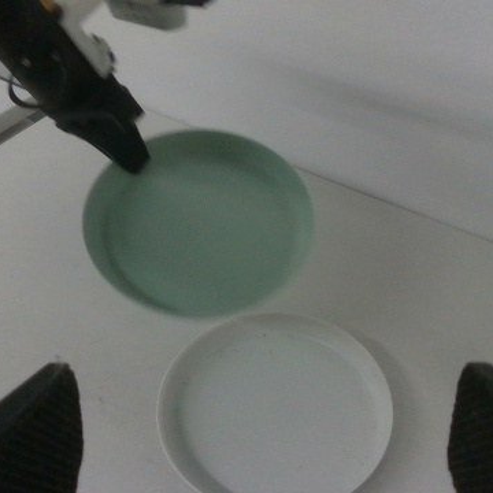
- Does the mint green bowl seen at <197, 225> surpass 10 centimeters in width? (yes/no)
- Yes.
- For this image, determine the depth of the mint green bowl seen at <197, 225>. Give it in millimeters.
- Its depth is about 511 millimeters.
